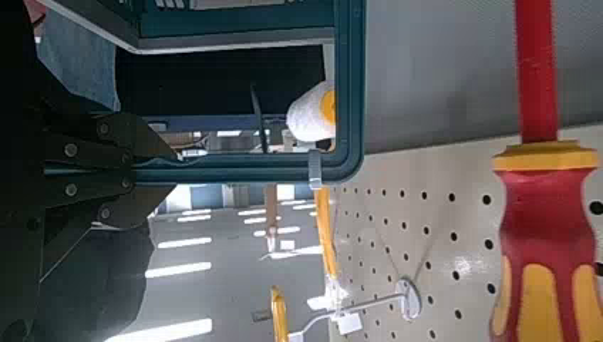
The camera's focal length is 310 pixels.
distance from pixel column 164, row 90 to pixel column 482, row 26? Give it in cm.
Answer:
Roughly 150.6 cm.
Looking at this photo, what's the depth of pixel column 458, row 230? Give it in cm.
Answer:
Around 22.2 cm.
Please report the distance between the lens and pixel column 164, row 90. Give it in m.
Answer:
1.471 m, roughly.
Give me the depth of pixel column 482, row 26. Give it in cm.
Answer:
Approximately 22.8 cm.
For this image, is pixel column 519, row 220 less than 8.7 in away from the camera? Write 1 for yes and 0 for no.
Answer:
1
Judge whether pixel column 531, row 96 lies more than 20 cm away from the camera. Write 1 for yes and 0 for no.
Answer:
0
